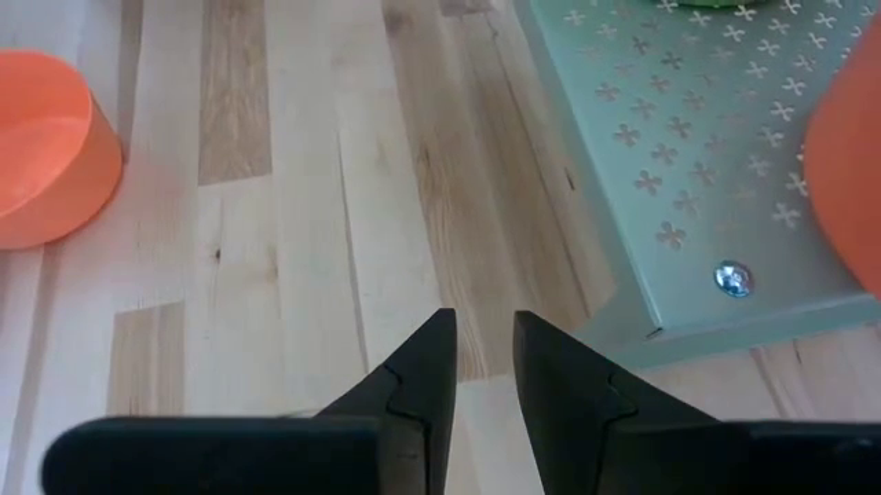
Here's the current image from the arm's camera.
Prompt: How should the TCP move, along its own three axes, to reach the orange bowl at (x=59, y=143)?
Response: 25.2 centimeters to the left, 2.1 centimeters up, 19.2 centimeters forward

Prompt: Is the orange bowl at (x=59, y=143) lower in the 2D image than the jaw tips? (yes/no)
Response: no

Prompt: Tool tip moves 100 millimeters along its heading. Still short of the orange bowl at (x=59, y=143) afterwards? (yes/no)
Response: yes

